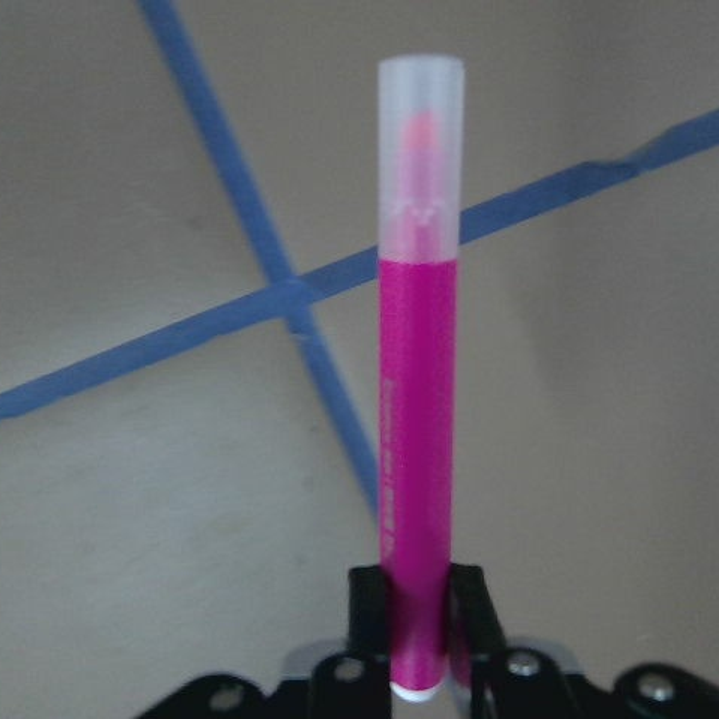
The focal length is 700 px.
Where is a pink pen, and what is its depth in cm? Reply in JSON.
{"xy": [423, 86], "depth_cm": 12.0}
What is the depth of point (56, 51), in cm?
21.2
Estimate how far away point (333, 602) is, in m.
0.258
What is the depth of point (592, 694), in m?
0.111
